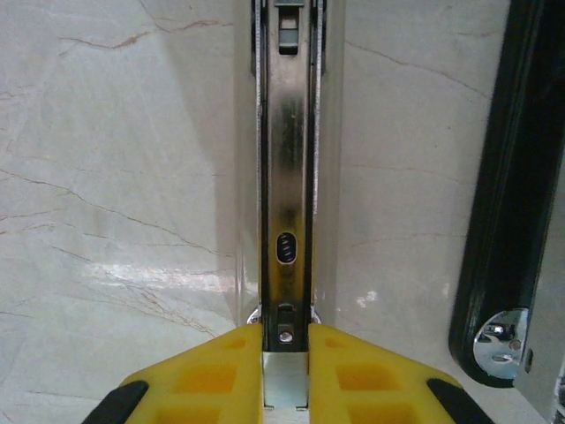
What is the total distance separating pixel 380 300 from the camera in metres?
0.13

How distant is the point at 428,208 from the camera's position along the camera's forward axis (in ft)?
0.39

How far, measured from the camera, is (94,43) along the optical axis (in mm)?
111

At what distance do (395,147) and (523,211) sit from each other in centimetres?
4.5

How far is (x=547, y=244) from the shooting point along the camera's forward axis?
10.1 centimetres

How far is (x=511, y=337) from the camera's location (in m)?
0.12

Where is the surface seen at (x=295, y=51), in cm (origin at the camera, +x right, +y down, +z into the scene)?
(0.4, -4.0, 8.7)

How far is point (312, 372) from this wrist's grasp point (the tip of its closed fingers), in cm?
2.7

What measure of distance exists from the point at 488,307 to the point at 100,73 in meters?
0.15

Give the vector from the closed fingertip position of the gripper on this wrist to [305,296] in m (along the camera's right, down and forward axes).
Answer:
(0.006, -0.012, 0.005)

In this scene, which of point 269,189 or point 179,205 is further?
point 179,205

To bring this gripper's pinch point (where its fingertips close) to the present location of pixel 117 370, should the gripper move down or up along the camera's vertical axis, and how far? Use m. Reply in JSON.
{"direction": "down", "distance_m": 0.031}

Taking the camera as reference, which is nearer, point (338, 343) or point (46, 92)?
point (338, 343)

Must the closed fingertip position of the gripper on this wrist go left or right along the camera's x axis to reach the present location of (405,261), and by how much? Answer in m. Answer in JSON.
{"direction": "right", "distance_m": 0.044}

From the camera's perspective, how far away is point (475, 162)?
115 mm

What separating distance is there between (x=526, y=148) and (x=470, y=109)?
0.02 m

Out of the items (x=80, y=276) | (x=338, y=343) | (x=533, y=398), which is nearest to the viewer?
(x=338, y=343)

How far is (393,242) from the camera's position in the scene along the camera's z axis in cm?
12.3

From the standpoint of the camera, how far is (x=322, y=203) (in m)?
0.12

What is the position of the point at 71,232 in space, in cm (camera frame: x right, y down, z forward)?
(-7.7, 0.7, 12.9)

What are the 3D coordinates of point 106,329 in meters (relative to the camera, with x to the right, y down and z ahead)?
(-0.069, 0.047, 0.139)

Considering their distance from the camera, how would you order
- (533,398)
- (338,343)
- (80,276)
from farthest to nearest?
(80,276)
(533,398)
(338,343)

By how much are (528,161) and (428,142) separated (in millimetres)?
29

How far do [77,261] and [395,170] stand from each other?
0.400ft

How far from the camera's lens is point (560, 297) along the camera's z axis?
9.6cm

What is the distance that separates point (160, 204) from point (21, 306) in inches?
2.95

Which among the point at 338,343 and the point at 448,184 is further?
the point at 448,184
